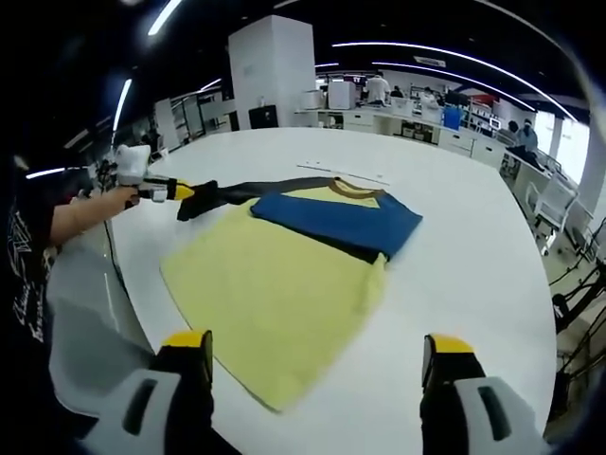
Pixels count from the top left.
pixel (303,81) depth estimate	2425 mm
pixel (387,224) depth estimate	326 mm
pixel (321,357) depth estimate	182 mm
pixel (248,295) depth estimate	248 mm
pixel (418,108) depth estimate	1796 mm
